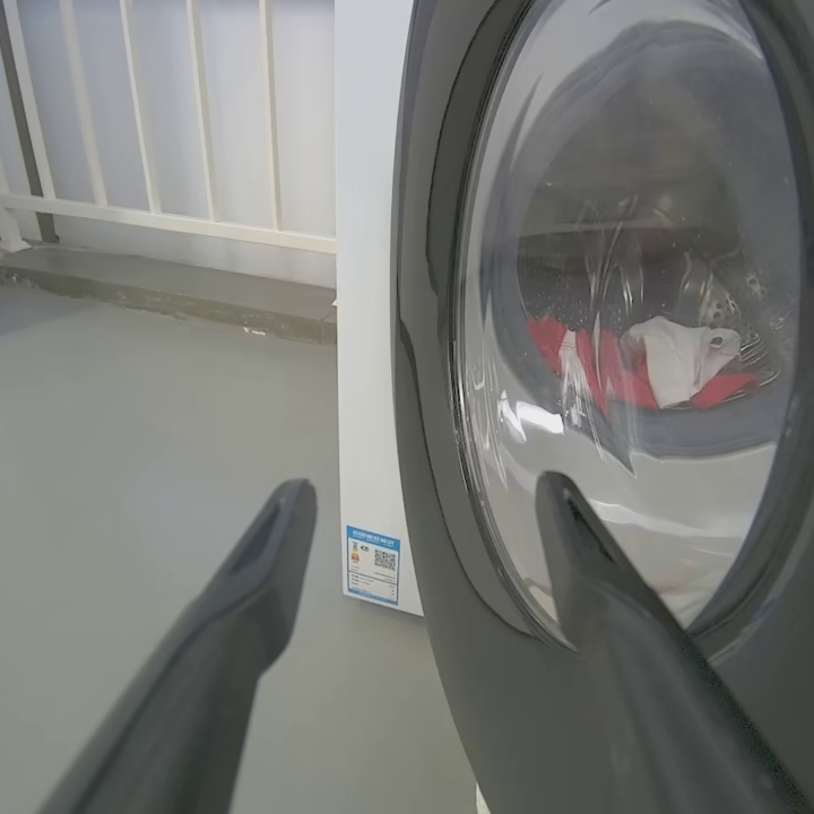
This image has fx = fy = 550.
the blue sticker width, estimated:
6.6 cm
